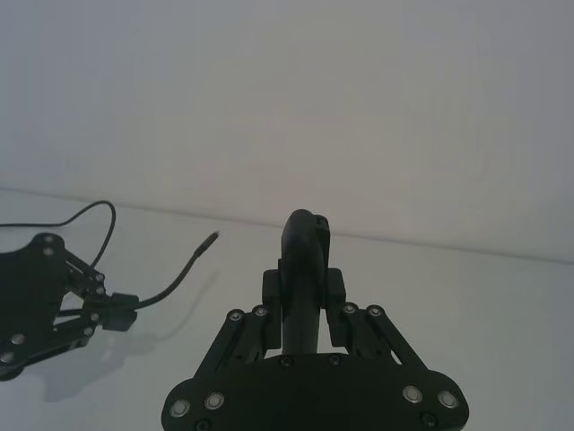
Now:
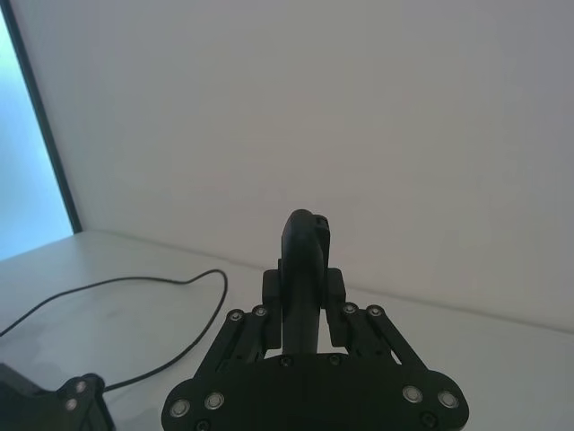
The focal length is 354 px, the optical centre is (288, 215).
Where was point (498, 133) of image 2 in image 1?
[373, 77]
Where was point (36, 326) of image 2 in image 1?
out of view
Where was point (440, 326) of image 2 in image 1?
hidden
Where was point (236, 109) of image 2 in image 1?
[125, 37]
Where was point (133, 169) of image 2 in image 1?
out of view
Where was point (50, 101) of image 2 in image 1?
out of view
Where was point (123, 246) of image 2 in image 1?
out of view
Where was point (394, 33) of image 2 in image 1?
out of view
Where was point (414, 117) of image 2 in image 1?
[305, 57]
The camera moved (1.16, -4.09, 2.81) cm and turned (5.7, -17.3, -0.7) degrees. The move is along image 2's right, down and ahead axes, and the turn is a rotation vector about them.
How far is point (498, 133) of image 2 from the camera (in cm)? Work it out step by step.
Match in image 1: (373, 77)
Lens distortion: small
Corrected for the turn = (373, 77) rotated by (-5.7, 17.3, 0.7) degrees = (495, 103)
Disparity in y = 103 - 133 = -30 px
Pixels from centre = 103 - 215 = -112 px
Depth = (focal length * move down - pixels from centre * move ahead) / disparity = (354 * (-4.09) - (-112) * 2.81) / (-30) = (-1447.86 - (-314.72)) / (-30) = -1133.14 / (-30) = 37.8 cm
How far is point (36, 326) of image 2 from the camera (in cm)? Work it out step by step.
Match in image 1: out of view, so can't triangulate
Depth ≈ 51.2 cm
